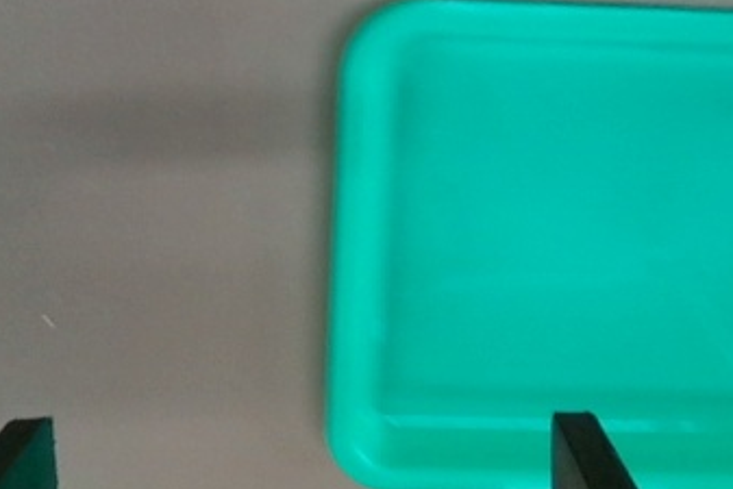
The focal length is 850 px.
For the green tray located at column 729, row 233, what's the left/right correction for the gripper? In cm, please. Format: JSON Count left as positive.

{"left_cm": -20.3}

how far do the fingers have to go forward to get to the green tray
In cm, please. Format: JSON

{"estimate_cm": 26.2}

